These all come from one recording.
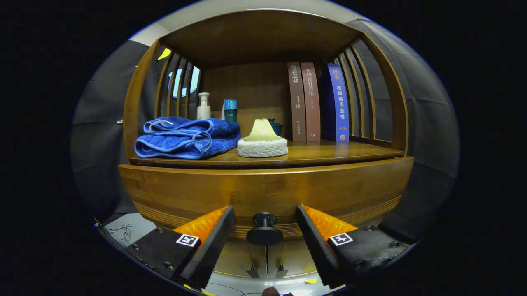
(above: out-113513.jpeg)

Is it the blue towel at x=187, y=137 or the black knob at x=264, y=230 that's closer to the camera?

black knob

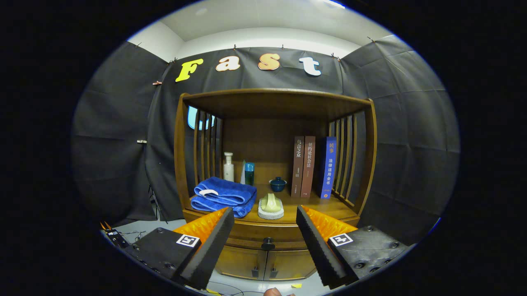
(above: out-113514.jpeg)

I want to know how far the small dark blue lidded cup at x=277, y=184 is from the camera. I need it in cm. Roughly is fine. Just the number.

54

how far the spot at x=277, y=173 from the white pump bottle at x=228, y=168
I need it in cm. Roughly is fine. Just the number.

24

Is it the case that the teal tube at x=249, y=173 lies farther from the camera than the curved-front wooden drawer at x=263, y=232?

yes

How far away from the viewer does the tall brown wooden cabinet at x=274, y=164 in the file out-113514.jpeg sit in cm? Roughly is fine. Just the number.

65

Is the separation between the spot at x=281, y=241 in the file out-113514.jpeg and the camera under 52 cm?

yes

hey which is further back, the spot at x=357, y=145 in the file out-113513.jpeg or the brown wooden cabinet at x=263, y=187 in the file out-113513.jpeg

spot at x=357, y=145 in the file out-113513.jpeg

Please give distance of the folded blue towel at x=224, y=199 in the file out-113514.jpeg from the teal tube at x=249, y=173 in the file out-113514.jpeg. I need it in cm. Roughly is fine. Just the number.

19

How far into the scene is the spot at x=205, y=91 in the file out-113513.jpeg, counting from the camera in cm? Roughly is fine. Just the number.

46

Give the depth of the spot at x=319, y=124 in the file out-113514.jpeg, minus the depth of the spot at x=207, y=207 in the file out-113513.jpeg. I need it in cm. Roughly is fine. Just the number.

49

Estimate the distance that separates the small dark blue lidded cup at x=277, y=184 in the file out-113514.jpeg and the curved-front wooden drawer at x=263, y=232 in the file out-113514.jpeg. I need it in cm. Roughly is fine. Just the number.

25

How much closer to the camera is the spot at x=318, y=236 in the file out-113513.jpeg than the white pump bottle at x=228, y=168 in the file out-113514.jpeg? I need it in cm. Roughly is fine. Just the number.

46

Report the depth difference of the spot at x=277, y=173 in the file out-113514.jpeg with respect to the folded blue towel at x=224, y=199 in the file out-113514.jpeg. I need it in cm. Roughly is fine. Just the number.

30

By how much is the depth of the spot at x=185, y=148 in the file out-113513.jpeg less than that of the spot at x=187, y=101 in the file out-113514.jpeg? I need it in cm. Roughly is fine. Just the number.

15

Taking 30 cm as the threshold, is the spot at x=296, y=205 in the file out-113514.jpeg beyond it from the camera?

yes

